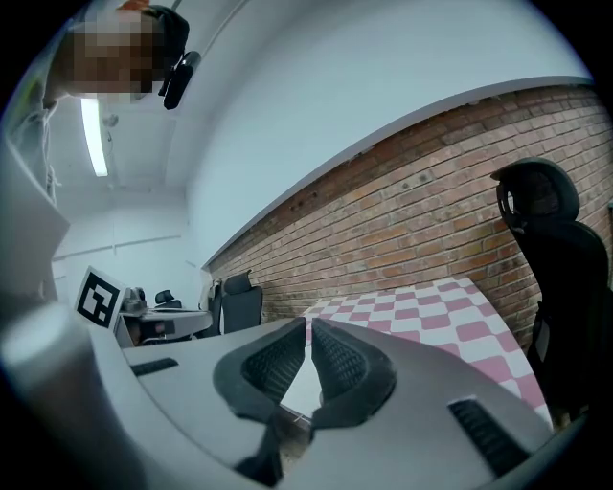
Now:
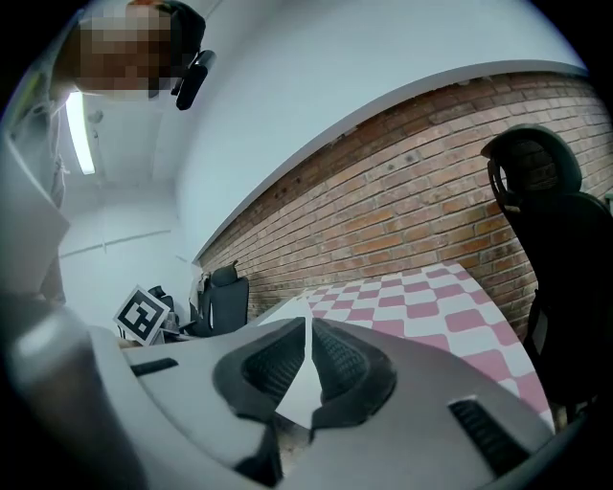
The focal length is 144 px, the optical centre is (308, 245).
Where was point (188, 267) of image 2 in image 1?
[197, 273]
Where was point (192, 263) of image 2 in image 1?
[201, 269]
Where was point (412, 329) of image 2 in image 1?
[426, 339]
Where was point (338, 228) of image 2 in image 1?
[354, 242]
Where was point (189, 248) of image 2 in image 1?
[199, 254]
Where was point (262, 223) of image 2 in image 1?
[277, 234]
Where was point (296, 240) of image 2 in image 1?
[311, 252]
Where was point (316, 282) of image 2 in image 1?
[330, 293]
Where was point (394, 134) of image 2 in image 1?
[408, 154]
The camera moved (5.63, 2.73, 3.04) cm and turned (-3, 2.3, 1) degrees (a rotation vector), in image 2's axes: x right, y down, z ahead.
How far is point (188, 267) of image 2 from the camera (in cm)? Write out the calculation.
In image 1: (197, 273)
Lens distortion: too large to triangulate
Estimated depth ≈ 215.5 cm
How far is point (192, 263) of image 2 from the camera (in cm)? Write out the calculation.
In image 1: (201, 269)
Lens distortion: too large to triangulate
Estimated depth ≈ 217.4 cm
